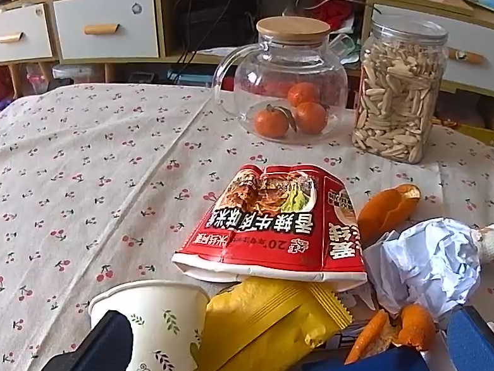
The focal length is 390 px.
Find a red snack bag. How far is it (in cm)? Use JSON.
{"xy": [278, 222], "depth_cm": 24.9}
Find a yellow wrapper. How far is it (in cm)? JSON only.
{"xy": [260, 328], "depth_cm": 22.3}
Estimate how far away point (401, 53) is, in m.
0.36
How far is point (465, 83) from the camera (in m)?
0.90
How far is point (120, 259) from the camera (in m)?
0.30
